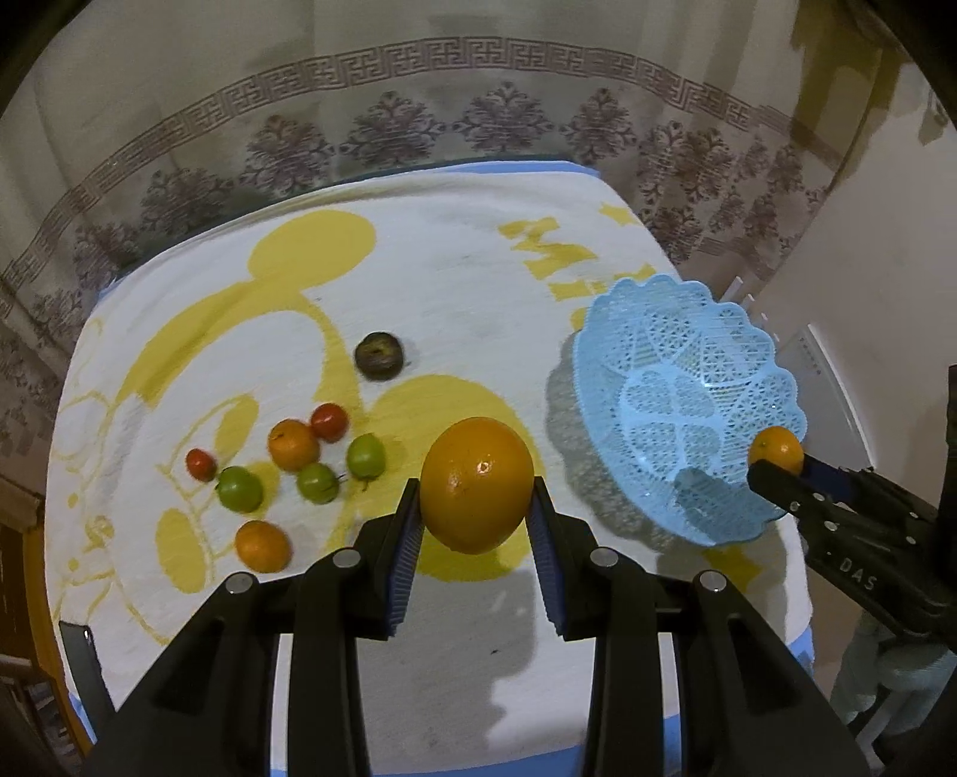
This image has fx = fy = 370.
Before I do anything, I need to know how wide the dark fruit is. Use meters. Number only. 0.040
Where along the depth axis is the blue lattice basket, counting from the camera in meters? Number only. 0.287
Estimate the camera's range to the patterned curtain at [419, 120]. Use meters. Number only. 0.385
